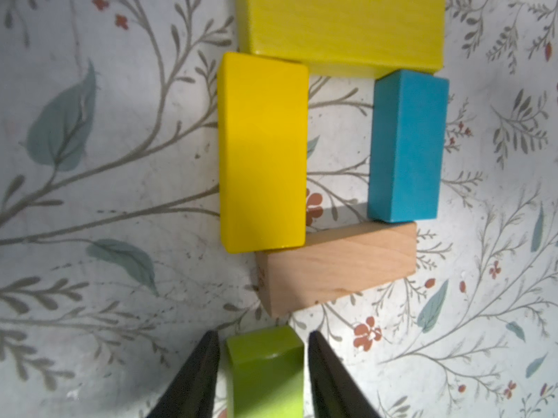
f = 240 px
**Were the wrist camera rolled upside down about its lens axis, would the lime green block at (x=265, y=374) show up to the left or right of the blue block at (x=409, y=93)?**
right

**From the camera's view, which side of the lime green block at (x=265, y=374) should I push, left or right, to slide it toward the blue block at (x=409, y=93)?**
left

